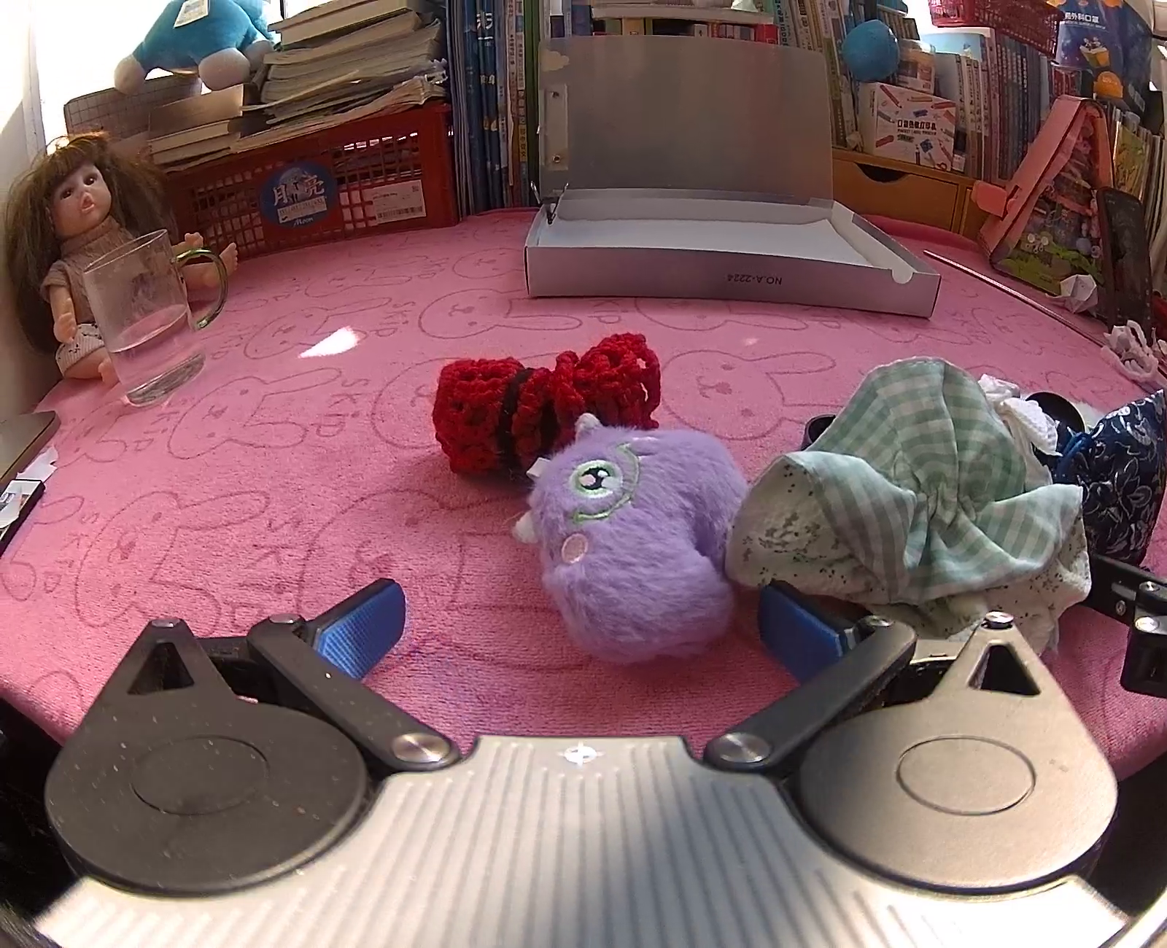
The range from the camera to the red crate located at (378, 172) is 0.504 meters.
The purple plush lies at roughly 0.146 meters from the camera.
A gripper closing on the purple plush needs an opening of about 0.061 meters.
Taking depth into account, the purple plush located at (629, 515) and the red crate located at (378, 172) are 0.537 meters apart.
